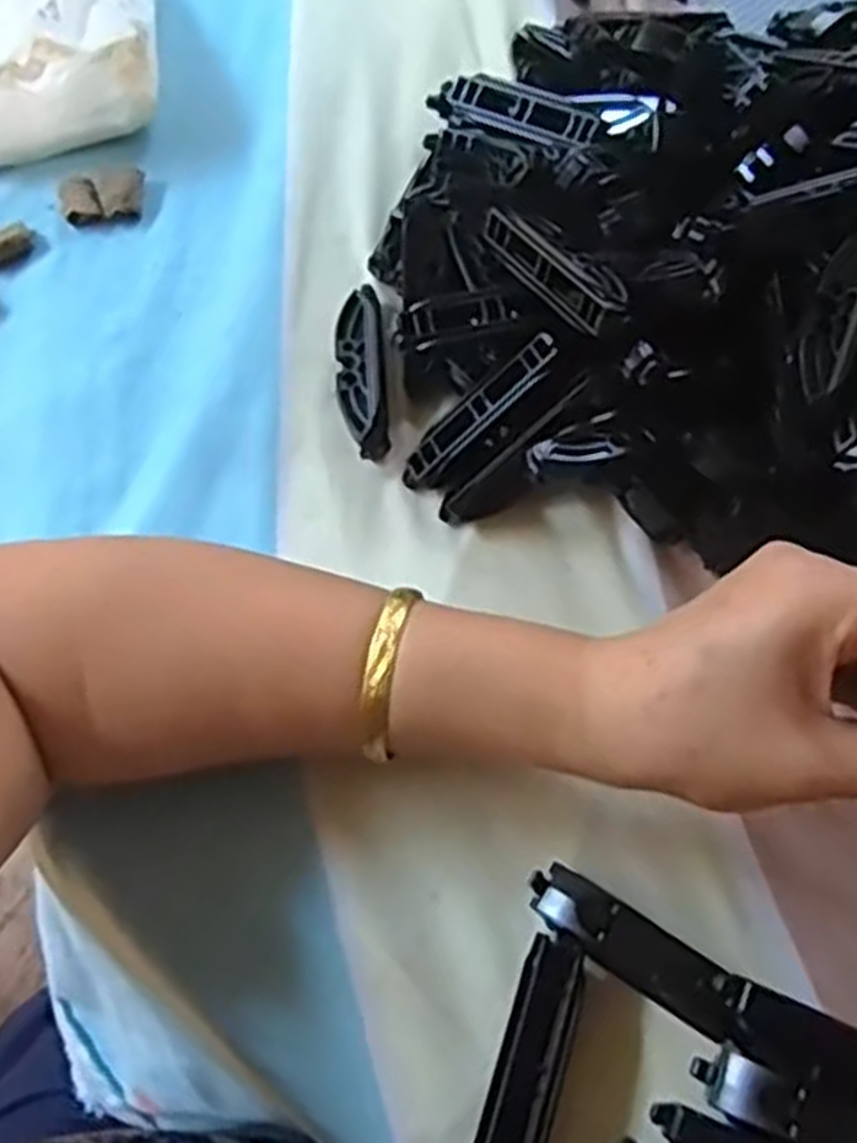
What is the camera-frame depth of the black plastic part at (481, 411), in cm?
38.5
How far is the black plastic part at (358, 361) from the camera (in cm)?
41.2
